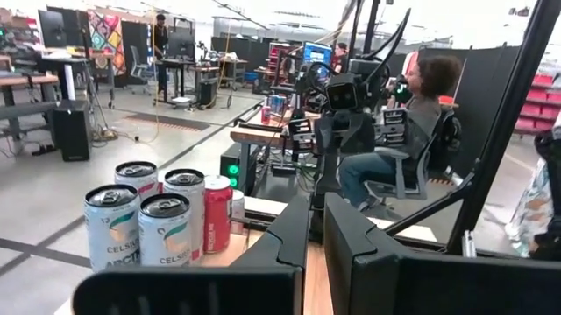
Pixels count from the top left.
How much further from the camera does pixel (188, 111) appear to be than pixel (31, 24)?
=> Pixel (188, 111) is more remote from the camera than pixel (31, 24) by 2.01m.
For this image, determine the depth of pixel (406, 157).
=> Pixel (406, 157) sits 2.05m from the camera.
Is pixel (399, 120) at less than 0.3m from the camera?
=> No.
